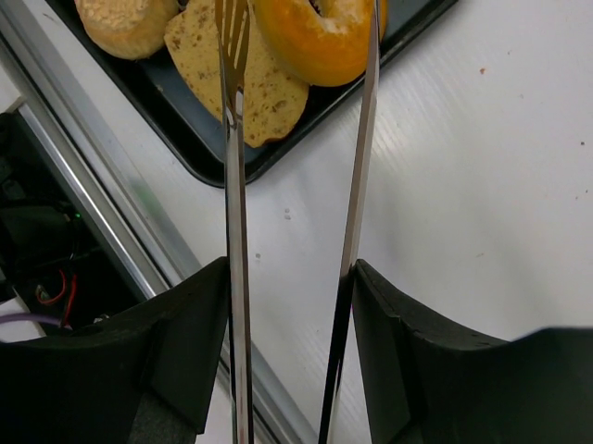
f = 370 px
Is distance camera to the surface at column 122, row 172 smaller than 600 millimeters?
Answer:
Yes.
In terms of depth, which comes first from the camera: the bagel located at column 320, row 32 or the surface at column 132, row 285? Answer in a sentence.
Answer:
Weighing the bagel located at column 320, row 32 against the surface at column 132, row 285 for camera distance, the nearer is the bagel located at column 320, row 32.
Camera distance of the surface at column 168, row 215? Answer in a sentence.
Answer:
In this image, the depth of the surface at column 168, row 215 is roughly 290 millimeters.
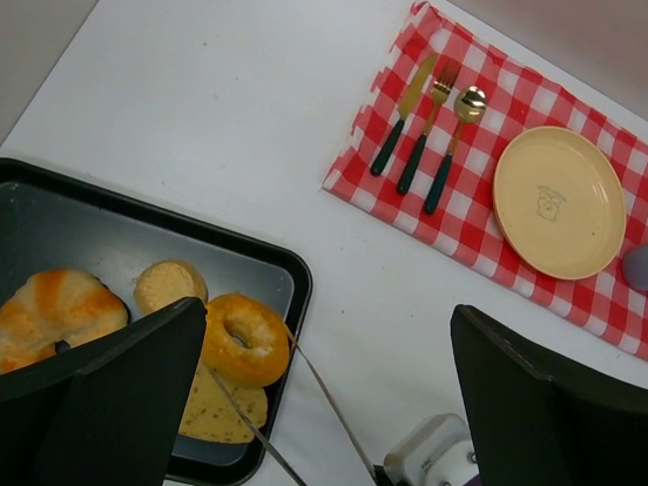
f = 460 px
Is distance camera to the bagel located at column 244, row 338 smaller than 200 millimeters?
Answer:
No.
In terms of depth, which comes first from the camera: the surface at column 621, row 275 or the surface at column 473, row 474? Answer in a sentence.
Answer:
Weighing the surface at column 621, row 275 against the surface at column 473, row 474 for camera distance, the nearer is the surface at column 473, row 474.
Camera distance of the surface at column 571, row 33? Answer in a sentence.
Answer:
In this image, the depth of the surface at column 571, row 33 is roughly 583 millimeters.
